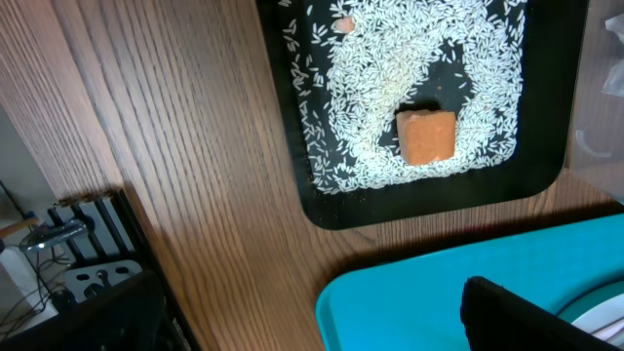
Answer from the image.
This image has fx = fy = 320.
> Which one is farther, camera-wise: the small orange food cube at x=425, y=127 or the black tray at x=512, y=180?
black tray
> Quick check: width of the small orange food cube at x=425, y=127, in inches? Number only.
1.5
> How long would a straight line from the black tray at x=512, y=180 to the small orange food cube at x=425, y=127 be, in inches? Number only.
4.1
